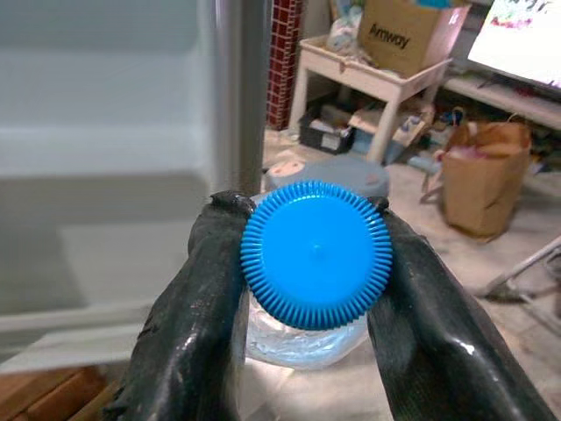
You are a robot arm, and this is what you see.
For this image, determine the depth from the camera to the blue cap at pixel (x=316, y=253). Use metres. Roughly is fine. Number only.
0.07
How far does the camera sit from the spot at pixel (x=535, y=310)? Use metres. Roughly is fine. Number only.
1.02
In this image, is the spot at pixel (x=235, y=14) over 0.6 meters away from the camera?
nope
